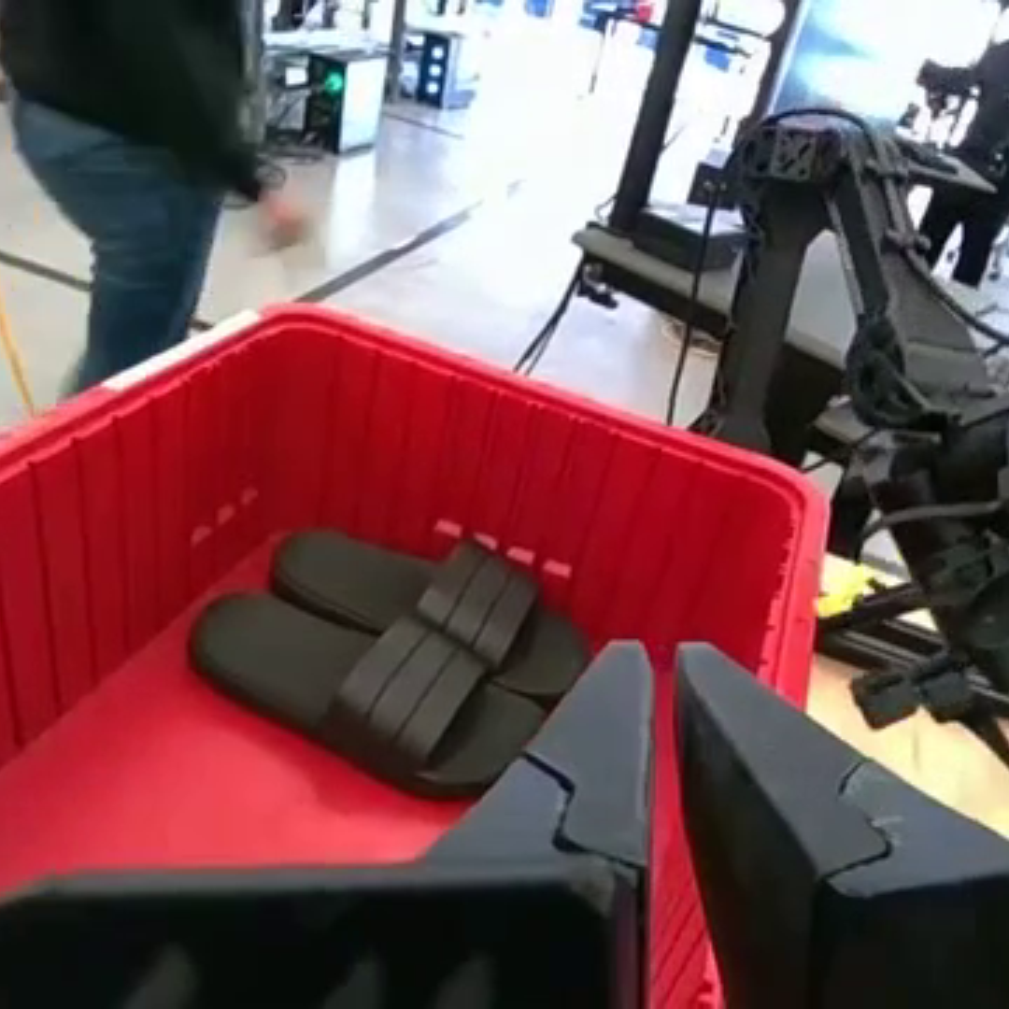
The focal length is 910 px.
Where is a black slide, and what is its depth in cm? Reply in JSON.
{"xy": [393, 699], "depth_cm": 58.8}
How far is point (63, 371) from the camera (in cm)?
262.3
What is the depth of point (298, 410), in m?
0.71
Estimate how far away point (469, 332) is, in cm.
345.6
